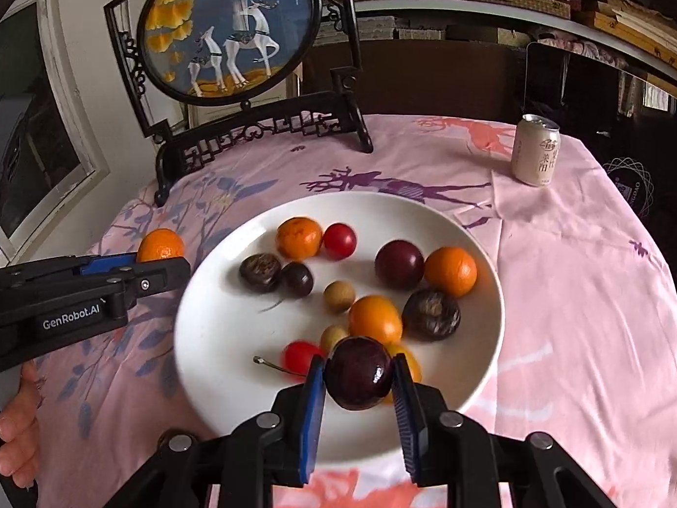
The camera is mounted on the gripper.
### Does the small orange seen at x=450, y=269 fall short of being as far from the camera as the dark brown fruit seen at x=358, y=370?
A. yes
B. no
B

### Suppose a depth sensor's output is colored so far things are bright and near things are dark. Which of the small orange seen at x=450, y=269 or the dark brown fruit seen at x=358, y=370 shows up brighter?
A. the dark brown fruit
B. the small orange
B

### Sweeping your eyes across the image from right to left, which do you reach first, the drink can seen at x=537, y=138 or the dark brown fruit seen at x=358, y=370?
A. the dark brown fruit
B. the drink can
B

